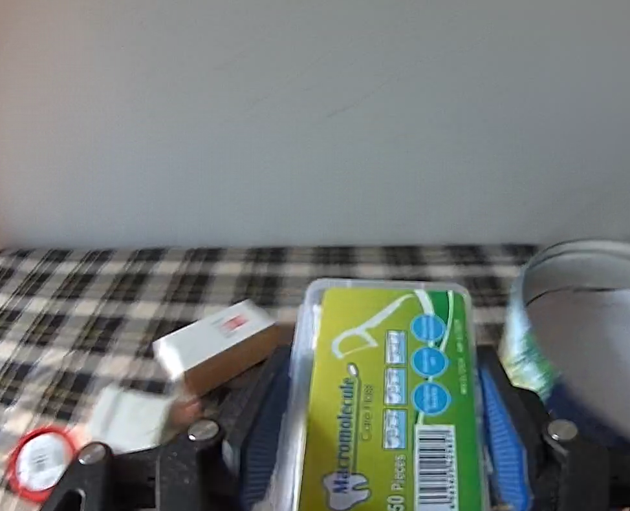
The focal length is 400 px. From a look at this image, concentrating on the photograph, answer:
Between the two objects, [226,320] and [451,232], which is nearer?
[226,320]

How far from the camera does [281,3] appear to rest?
0.966ft

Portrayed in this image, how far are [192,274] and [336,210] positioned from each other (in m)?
0.155

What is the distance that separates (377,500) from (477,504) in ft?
0.081

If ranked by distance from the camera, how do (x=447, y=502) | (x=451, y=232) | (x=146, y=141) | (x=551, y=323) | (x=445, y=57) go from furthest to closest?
(x=451, y=232) → (x=146, y=141) → (x=445, y=57) → (x=551, y=323) → (x=447, y=502)

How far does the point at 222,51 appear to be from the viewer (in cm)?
31.6

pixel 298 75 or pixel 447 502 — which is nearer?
pixel 447 502

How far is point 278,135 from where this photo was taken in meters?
0.355

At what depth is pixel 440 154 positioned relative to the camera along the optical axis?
0.361m

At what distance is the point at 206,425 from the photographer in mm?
82

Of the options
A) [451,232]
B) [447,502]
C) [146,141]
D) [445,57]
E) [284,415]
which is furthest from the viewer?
[451,232]

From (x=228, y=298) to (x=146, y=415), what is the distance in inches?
6.27

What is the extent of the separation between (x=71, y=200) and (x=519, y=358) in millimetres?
447

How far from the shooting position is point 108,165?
363mm

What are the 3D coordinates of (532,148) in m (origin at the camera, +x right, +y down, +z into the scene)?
(0.221, -0.113, 0.355)

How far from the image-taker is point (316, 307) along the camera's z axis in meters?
0.118

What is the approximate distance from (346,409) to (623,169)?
0.468m

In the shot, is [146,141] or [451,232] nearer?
[146,141]

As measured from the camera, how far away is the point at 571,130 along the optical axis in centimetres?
34.1

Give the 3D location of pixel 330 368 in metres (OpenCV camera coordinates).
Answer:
(0.004, 0.031, 0.104)

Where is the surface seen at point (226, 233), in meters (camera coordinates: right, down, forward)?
(-0.092, -0.022, 0.399)

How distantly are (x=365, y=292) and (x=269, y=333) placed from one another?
0.166m

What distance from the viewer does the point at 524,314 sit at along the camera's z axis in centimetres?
20.7
